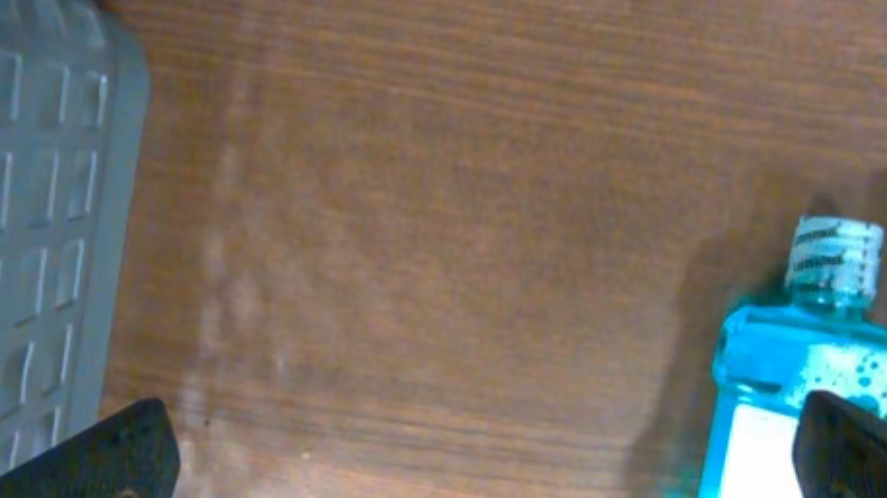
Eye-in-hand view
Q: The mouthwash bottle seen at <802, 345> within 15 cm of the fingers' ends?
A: nope
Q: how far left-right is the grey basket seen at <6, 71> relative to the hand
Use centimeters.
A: 16.4 cm left
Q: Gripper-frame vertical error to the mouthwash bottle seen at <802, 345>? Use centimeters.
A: 8.1 cm down
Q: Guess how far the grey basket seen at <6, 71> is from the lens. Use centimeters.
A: approximately 21.3 cm
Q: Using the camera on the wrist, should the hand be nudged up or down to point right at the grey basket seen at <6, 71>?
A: up
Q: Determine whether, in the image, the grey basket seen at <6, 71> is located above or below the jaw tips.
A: above
